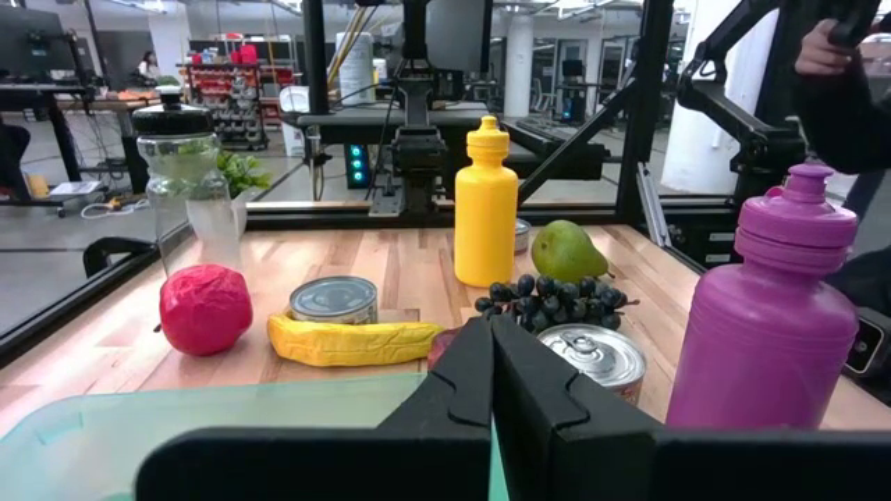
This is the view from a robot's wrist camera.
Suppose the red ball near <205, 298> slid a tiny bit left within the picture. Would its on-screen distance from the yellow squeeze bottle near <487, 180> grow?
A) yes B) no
A) yes

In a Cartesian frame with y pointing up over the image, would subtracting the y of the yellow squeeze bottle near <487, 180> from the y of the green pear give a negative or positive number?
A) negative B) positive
A) negative

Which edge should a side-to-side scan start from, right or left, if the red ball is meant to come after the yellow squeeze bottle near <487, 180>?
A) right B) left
A) right

